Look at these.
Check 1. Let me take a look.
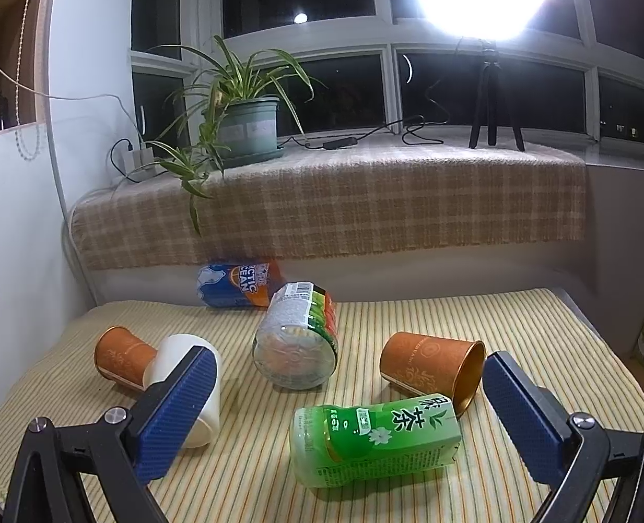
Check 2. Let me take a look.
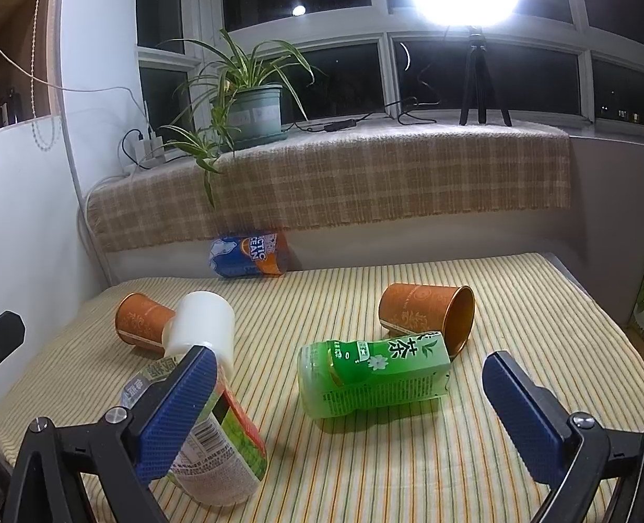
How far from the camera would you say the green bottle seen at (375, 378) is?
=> 231 millimetres
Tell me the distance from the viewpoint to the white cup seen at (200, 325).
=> 295 millimetres
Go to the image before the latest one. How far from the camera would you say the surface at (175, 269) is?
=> 516 millimetres
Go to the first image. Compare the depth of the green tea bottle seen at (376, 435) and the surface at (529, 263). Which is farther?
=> the surface at (529, 263)
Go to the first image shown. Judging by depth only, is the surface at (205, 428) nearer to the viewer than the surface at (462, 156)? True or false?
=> true
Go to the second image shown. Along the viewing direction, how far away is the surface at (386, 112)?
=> 1099 millimetres
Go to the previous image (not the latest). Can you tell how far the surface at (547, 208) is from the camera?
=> 387 millimetres
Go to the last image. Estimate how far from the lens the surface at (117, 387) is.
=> 312 millimetres
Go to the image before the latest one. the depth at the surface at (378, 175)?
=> 408 millimetres
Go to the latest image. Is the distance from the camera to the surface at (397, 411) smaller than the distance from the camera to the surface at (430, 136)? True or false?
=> true
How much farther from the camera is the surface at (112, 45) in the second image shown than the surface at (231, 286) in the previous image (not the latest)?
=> 107 millimetres
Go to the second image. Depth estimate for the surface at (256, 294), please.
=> 472 millimetres
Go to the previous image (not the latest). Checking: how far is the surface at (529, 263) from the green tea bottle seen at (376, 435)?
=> 389 millimetres
